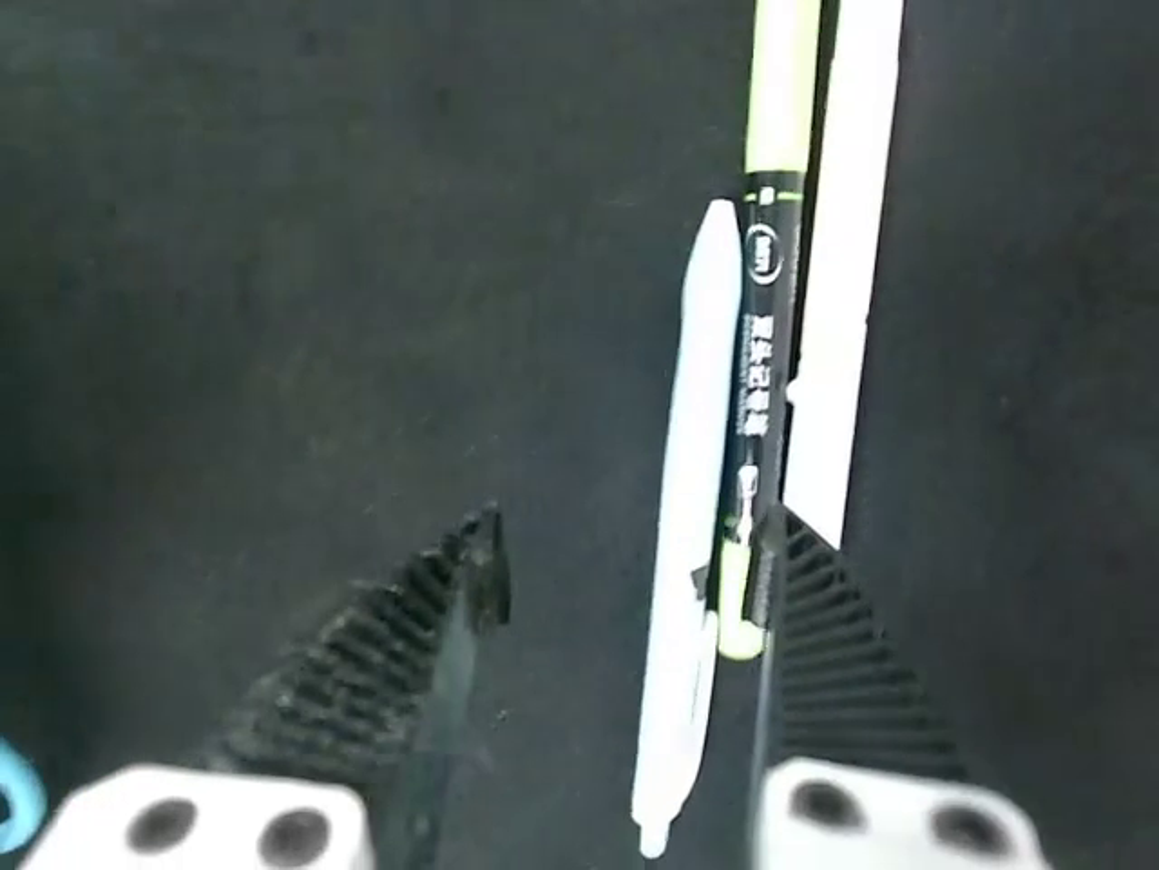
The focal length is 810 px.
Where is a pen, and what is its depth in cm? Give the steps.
Location: (681, 629)
Edges: (657, 526), (713, 531)
Span in pixels = sqrt((713 - 657)^2 + (531 - 526)^2) = 56 px
Actual span ≈ 1.1 cm
Depth = focal length * actual span / span in pixels = 810 * 1.1 / 56 = 15.9 cm
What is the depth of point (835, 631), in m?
0.10
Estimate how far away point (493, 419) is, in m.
0.17
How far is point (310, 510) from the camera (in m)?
0.17
